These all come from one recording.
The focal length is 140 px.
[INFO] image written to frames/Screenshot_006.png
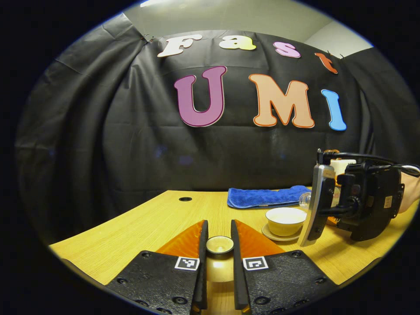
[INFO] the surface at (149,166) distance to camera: 64.0 centimeters
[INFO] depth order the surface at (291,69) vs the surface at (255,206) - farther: The surface at (291,69)
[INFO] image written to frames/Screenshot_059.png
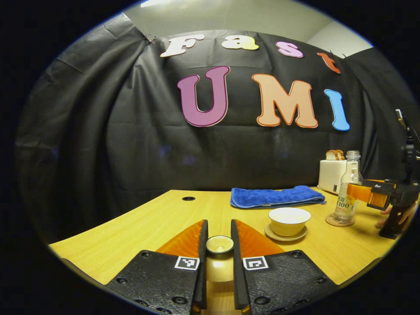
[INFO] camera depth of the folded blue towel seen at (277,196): 40.3 centimeters
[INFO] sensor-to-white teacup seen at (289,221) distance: 20.3 centimeters
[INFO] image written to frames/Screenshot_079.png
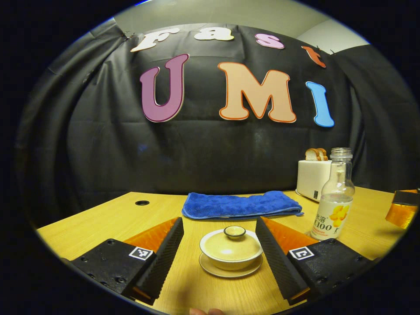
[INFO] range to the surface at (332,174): 15.7 centimeters
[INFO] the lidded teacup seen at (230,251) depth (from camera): 12.5 centimeters
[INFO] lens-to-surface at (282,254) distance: 6.2 centimeters
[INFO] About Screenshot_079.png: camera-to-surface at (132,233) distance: 23.1 centimeters
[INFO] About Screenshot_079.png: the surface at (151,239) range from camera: 9.1 centimeters
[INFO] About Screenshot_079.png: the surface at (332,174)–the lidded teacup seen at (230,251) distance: 19.7 centimeters
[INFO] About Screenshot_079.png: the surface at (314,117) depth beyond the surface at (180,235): 37.4 centimeters
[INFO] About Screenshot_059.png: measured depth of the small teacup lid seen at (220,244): 10.0 centimeters
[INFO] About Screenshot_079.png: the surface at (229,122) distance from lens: 51.3 centimeters
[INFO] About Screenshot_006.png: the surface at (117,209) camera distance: 54.0 centimeters
